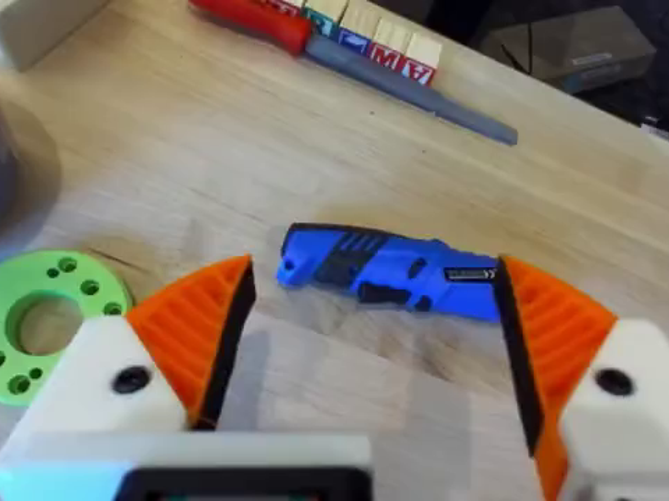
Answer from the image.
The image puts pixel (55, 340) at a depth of 30.3cm.
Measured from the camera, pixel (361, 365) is 34.4cm away.
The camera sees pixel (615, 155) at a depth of 47.7cm.
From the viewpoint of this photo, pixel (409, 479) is 32.3cm away.
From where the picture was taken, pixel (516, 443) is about 34.8cm away.
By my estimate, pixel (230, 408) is 31.6cm from the camera.
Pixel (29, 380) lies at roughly 28.0cm from the camera.
